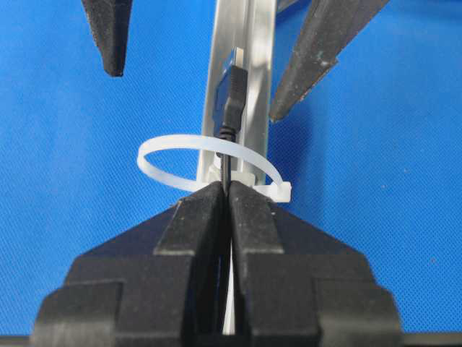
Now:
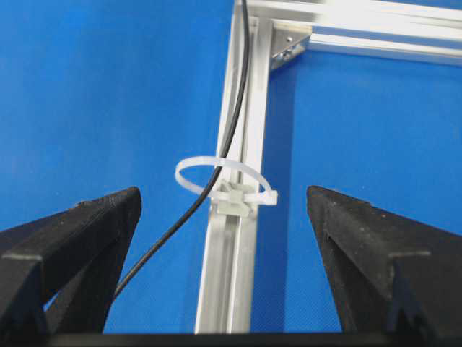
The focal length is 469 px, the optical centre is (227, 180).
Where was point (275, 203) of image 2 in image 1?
[288, 199]
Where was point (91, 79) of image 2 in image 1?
[34, 25]
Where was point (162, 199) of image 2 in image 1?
[129, 190]
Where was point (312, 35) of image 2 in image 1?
out of view
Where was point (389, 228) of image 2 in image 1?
on the gripper
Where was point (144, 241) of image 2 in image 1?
hidden
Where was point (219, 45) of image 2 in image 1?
out of view
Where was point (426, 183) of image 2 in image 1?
out of view
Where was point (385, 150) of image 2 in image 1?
[432, 118]
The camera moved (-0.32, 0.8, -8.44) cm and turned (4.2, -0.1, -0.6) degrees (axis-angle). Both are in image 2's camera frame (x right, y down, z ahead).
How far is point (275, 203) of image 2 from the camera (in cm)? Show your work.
Same point in image 1: (288, 199)
Lens distortion: small
Without the rotation = (288, 199) rotated by (-4.2, 0.1, 0.6) degrees = (289, 234)
Parallax in y = 234 − 203 = 31 px
Pixels from centre = 234 − 180 = 54 px
Depth = (focal length × move down − pixels from centre × move ahead) ÷ parallax = (469 × 0.8 − 54 × (-8.44)) ÷ 31 = (375.2 − (-455.76)) ÷ 31 = 830.96 ÷ 31 = 26.8 cm
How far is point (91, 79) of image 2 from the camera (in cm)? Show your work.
Same point in image 1: (34, 25)
Lens distortion: small
Without the rotation = (34, 25) rotated by (-4.2, 0.1, 0.6) degrees = (40, 60)
Parallax in x = 40 − 91 = -51 px
Pixels from centre = 40 − 227 = -187 px
Depth = (focal length × move right − pixels from centre × move ahead) ÷ parallax = (469 × (-0.32) − (-187) × (-8.44)) ÷ (-51) = (-150.08 − 1578.28) ÷ (-51) = -1728.36 ÷ (-51) = 33.9 cm
